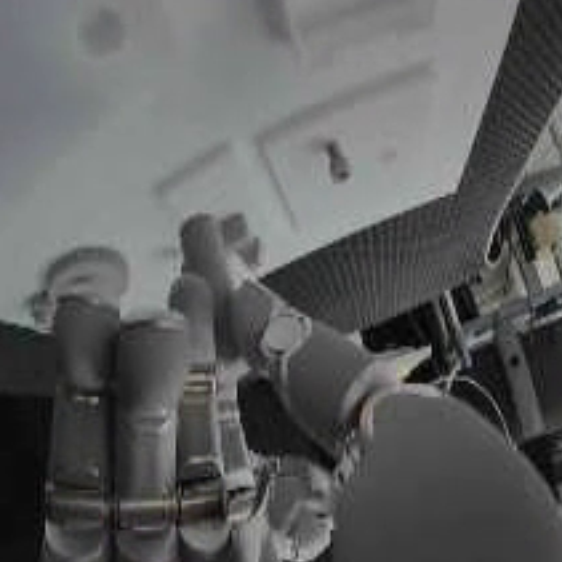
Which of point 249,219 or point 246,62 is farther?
point 249,219

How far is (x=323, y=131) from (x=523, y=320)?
1.22 metres

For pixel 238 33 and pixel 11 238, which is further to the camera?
pixel 11 238

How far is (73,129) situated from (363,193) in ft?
0.71

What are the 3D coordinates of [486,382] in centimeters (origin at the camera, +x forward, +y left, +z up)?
(115.9, -75.8, -26.1)

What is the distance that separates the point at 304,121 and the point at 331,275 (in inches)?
9.57

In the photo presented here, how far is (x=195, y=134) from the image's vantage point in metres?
0.19

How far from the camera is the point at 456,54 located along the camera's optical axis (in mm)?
193

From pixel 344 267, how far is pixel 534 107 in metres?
0.25

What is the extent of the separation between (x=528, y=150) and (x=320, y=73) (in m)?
0.26

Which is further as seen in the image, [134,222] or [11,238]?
[134,222]

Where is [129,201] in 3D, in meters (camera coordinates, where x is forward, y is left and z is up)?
(0.213, 0.092, 0.043)

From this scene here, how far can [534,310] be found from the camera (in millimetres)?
1072

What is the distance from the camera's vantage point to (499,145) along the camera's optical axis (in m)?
0.30

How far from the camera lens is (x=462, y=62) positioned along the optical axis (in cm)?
20.0

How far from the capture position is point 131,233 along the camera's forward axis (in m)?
0.24

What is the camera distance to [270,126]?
208 millimetres

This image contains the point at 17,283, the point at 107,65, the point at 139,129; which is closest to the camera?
the point at 107,65

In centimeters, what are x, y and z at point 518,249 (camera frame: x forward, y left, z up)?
(116.6, -86.1, 14.6)

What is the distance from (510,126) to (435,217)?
129mm

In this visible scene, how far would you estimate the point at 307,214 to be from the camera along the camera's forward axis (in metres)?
0.30

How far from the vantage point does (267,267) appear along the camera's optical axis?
1.164ft

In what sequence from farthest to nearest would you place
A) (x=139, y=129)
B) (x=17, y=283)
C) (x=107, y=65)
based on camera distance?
(x=17, y=283)
(x=139, y=129)
(x=107, y=65)
